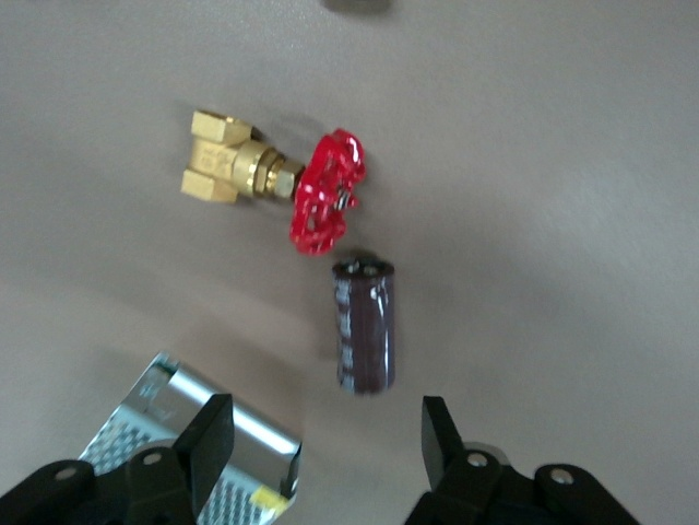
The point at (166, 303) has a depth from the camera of 21.8 cm.
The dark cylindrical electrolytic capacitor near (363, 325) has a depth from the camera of 19.3 cm.
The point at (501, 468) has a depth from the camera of 11.0 cm.
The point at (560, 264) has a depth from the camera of 21.1 cm.
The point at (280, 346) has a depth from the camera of 22.7 cm.
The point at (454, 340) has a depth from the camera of 22.6 cm.
